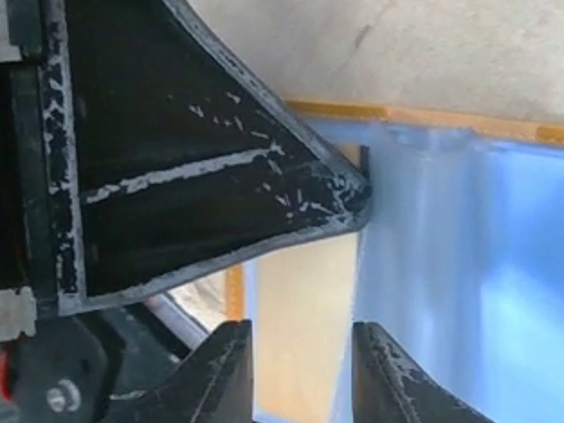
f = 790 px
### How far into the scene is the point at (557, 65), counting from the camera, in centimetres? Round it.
17 centimeters

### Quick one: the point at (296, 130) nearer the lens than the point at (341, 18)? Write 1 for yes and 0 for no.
1

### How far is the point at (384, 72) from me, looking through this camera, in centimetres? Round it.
20 centimeters

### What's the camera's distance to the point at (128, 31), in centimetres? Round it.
15 centimeters

